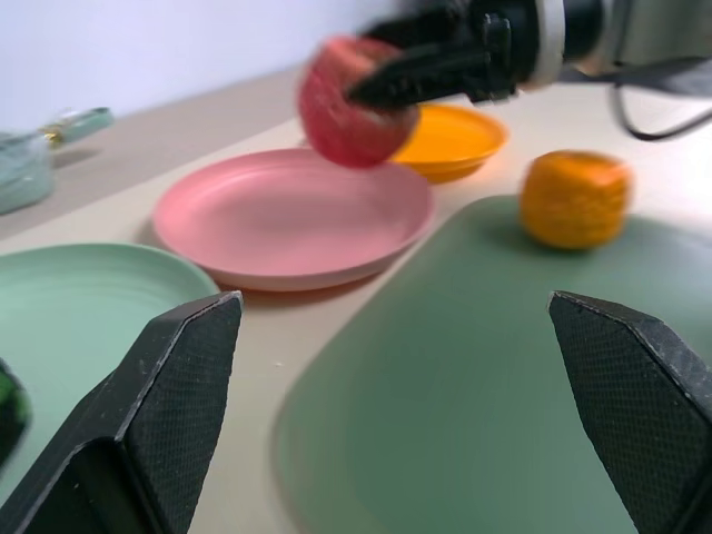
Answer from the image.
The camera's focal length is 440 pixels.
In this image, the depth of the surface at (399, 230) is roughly 309 millimeters.
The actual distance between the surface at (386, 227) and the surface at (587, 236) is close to 134 millimeters.
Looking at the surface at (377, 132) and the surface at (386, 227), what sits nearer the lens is the surface at (377, 132).
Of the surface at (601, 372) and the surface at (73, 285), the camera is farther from the surface at (73, 285).
